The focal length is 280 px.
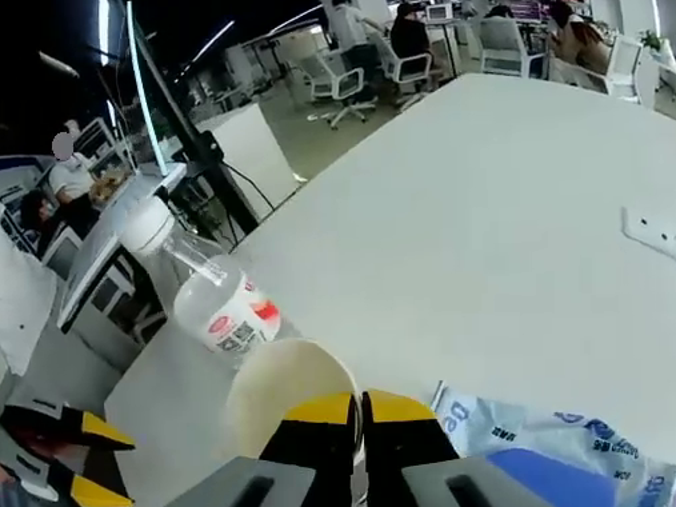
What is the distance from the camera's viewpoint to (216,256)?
0.150 meters

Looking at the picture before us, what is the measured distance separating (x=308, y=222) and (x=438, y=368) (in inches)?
9.84

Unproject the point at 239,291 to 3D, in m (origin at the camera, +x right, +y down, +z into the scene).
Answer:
(-0.056, 0.021, 0.151)

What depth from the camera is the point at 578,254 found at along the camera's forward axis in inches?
7.49

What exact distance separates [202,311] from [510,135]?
1.536 ft

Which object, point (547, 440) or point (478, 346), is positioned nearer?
point (547, 440)

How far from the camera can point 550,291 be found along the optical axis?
0.182m

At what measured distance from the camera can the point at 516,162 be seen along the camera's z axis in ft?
1.013

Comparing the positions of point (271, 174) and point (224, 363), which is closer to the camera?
point (224, 363)

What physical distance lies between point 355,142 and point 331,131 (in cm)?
55.7

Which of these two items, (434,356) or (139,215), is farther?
(434,356)

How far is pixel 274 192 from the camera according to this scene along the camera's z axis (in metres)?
1.858

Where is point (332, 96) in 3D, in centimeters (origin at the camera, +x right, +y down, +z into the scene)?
(-6.8, -155.3, 248.2)

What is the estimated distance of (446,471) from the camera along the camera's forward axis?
4.9 cm

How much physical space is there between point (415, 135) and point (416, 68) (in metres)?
2.309

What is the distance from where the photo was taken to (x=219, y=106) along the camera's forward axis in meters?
4.372

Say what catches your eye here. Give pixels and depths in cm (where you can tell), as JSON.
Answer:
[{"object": "water bottle", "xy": [208, 294]}, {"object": "paper cup", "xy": [275, 382], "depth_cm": 13.1}, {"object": "white bench", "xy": [499, 207], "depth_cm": 26.6}, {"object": "crinkled plastic packet", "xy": [552, 454], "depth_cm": 9.8}]

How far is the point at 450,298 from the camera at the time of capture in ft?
0.717
